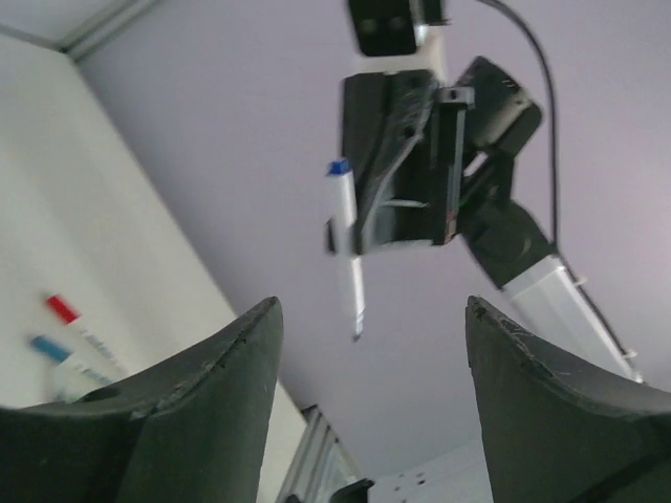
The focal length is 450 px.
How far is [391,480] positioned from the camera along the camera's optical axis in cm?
50.5

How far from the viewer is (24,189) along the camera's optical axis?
51.9 cm

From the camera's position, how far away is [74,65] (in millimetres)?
742

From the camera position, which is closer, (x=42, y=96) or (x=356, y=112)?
(x=356, y=112)

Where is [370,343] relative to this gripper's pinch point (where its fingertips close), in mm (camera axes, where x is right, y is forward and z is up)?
(52, 654, -146)

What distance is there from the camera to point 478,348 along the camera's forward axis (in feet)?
0.405

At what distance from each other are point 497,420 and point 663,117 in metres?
0.769

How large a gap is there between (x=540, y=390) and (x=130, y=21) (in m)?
0.856

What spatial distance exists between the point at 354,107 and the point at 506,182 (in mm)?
146

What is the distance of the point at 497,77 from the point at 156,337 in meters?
0.485

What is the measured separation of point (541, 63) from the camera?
0.662 metres

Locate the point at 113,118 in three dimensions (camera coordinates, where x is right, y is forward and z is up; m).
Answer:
(-0.368, 0.789, 0.222)

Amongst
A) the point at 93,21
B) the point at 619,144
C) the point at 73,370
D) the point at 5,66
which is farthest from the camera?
the point at 93,21

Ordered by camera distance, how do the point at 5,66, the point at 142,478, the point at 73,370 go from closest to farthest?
1. the point at 142,478
2. the point at 73,370
3. the point at 5,66

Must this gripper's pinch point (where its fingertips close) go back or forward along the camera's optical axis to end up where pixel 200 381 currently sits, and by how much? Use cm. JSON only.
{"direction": "back", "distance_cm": 6.5}

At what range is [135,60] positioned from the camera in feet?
2.511

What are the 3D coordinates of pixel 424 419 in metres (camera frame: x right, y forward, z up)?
(0.165, 0.817, -0.311)

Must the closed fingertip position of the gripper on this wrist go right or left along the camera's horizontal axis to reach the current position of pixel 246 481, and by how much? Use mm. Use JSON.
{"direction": "left", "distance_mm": 34}

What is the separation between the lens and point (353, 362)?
814mm

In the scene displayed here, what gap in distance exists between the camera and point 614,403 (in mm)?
60

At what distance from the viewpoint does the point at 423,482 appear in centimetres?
48.2

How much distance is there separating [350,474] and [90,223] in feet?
1.963

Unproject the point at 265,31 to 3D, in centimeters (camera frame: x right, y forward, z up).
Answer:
(-10.8, 72.6, 34.8)

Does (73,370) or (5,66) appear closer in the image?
(73,370)

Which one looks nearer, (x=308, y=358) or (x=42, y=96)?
(x=42, y=96)

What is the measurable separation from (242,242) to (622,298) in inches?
25.89

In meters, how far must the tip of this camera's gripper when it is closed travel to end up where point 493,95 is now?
0.230
